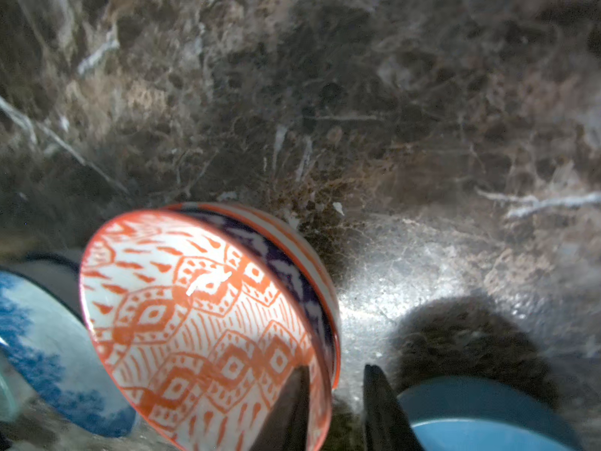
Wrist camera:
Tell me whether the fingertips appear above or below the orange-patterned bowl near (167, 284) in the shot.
Below.
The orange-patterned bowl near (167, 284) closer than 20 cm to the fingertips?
Yep.
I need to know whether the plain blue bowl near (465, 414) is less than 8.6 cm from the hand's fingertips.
Yep.
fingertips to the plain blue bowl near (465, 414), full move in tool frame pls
Right 6.0 cm, down 3.3 cm and forward 0.6 cm.
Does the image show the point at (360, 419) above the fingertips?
Nope.
